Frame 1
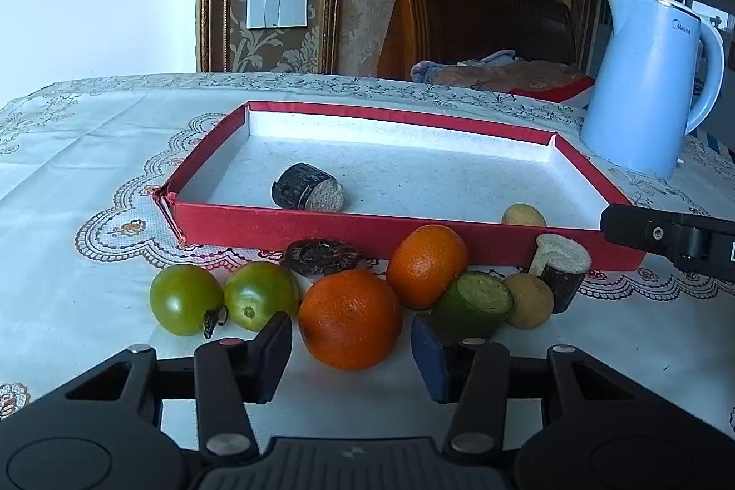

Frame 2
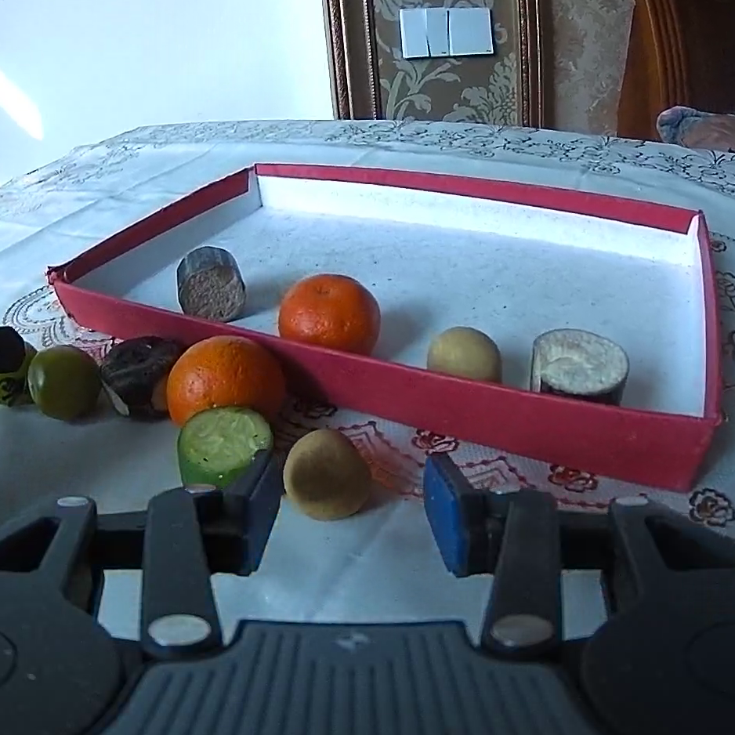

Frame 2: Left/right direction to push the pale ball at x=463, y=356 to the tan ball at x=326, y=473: left.
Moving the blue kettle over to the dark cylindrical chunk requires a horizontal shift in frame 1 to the left.
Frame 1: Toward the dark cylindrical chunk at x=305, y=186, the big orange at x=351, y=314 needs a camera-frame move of 2.7 centimeters to the left, 5.6 centimeters up and 9.3 centimeters forward.
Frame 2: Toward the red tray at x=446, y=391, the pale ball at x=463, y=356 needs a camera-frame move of 1.0 centimeters to the left, 1.1 centimeters down and 2.0 centimeters back.
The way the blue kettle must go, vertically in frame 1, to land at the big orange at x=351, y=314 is down.
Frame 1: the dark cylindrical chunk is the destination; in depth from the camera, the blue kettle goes closer
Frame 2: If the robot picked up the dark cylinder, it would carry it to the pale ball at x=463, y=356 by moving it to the right in the frame.
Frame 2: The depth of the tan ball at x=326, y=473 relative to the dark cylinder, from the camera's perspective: closer.
